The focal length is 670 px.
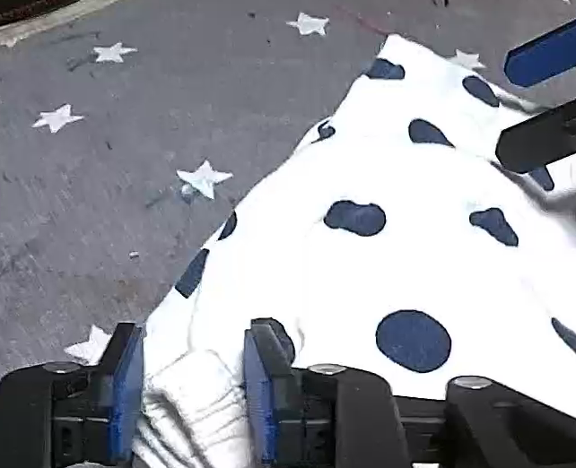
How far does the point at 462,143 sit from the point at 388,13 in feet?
0.605

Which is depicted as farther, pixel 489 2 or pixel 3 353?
pixel 489 2

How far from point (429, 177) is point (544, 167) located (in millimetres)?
57

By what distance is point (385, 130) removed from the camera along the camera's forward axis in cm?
25.7

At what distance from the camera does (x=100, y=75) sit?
0.348 metres

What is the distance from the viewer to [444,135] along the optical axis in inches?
10.29

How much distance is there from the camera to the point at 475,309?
0.193 m

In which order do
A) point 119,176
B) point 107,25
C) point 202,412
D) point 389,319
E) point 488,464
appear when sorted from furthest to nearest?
point 107,25 → point 119,176 → point 389,319 → point 202,412 → point 488,464

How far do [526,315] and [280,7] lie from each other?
28.7 cm

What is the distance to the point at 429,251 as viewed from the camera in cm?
20.8

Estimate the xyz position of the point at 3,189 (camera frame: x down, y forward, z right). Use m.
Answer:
(-0.019, 0.277, -0.126)

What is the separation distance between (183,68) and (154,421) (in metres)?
0.248

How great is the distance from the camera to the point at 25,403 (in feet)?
0.300

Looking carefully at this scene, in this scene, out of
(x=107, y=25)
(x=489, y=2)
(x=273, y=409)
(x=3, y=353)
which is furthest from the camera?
(x=489, y=2)

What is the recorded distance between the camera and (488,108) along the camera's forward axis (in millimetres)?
290

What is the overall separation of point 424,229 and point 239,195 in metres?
0.094

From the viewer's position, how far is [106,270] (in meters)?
0.248

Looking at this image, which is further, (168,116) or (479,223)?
(168,116)

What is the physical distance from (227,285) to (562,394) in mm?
102

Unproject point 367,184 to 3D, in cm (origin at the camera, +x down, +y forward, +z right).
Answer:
(-1.7, 22.7, 2.7)

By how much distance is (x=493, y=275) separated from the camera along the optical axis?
0.670 ft

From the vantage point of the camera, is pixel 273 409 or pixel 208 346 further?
pixel 208 346

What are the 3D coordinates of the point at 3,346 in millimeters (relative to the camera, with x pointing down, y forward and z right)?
(41, 218, -99)
